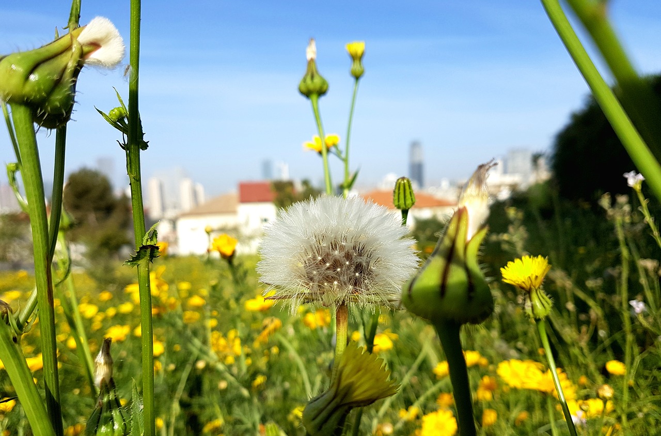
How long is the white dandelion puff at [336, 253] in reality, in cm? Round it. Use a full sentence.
The object referred to as the white dandelion puff at [336, 253] is roughly 3 centimeters long.

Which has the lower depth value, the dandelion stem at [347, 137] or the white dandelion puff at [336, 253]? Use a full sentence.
Measured from the camera, the closer of the dandelion stem at [347, 137] and the white dandelion puff at [336, 253] is the white dandelion puff.

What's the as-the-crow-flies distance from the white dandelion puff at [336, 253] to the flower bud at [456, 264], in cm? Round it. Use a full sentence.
The actual distance between the white dandelion puff at [336, 253] and the flower bud at [456, 264] is close to 4 centimeters.

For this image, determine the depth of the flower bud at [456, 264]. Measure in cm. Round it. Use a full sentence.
The flower bud at [456, 264] lies at roughly 8 centimeters from the camera.

